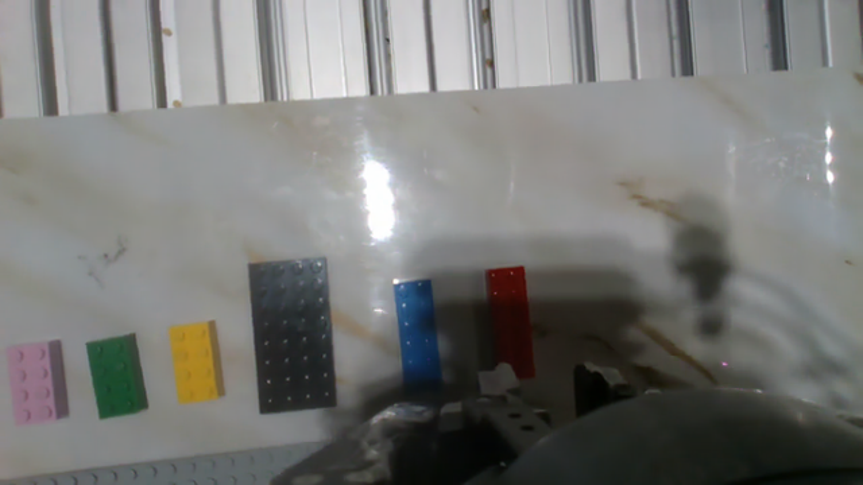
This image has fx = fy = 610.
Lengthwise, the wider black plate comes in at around 6.4 cm.
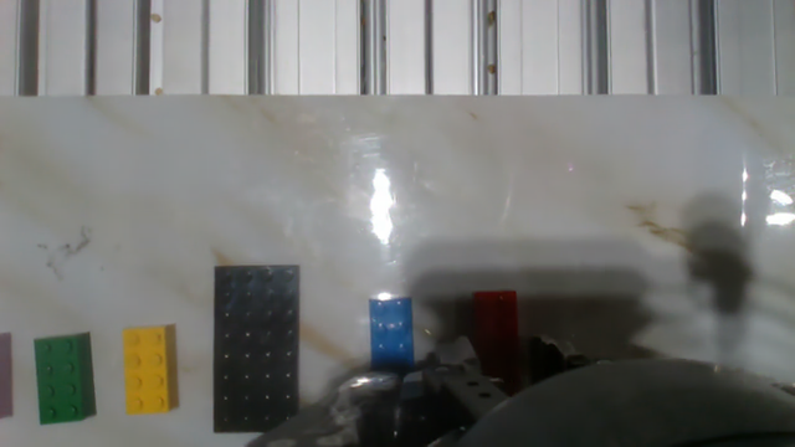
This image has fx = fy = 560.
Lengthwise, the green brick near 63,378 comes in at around 3.1 cm.
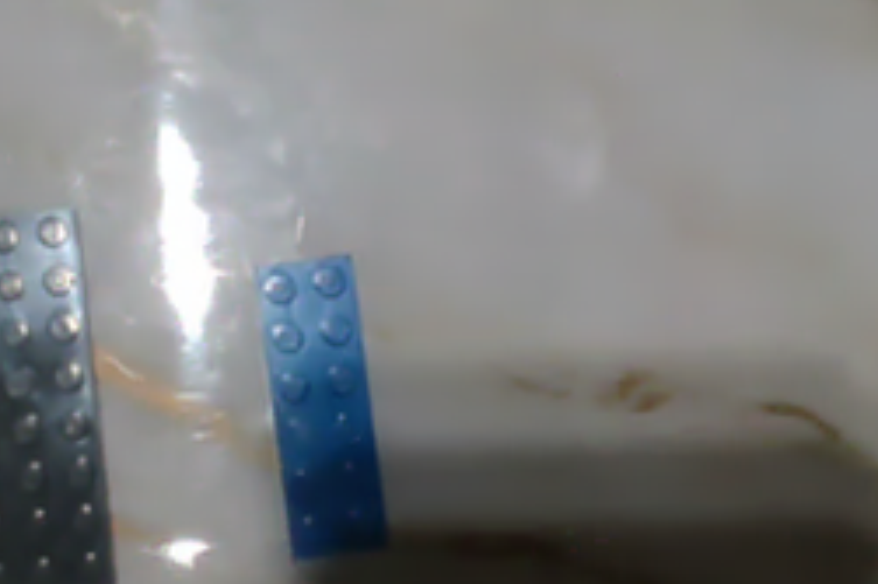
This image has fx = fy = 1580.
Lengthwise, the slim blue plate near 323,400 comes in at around 4.8 cm.
